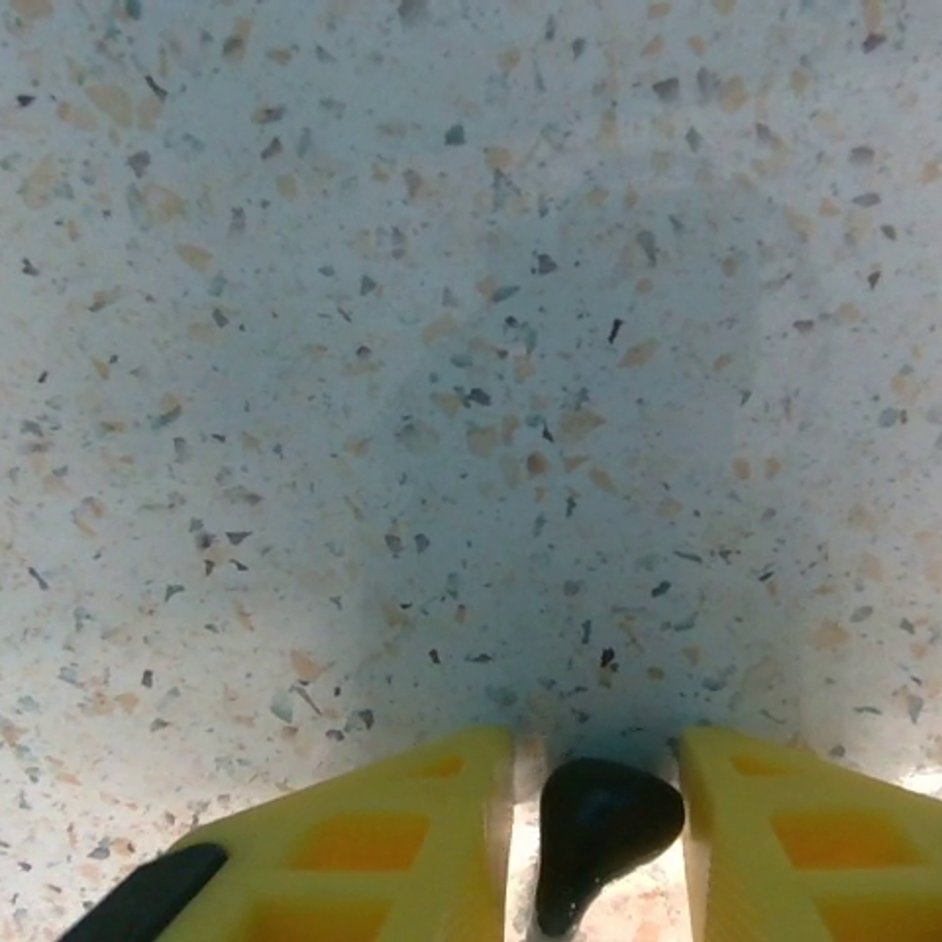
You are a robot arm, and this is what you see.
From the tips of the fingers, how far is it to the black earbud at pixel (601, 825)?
0.8 centimetres
